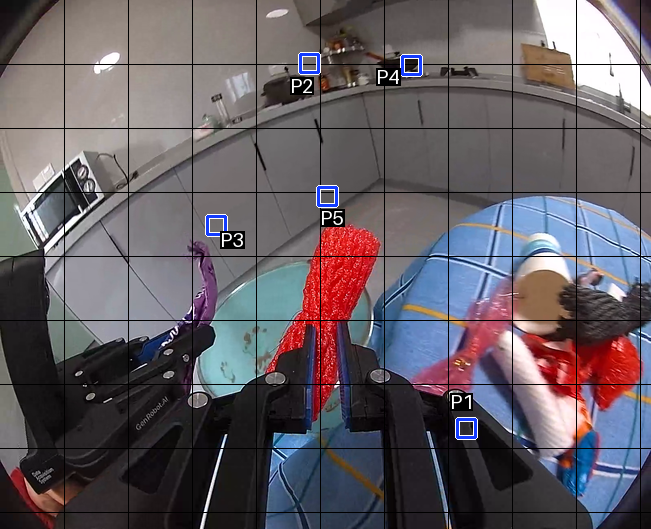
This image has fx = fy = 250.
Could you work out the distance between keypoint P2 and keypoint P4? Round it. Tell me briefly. roughly 0.9 m
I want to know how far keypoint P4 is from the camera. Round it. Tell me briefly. Around 1.2 m.
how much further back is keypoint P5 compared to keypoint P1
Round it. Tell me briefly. Roughly 1.4 m.
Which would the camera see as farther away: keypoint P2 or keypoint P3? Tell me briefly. keypoint P2
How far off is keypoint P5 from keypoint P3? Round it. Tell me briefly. Looks like 0.7 m.
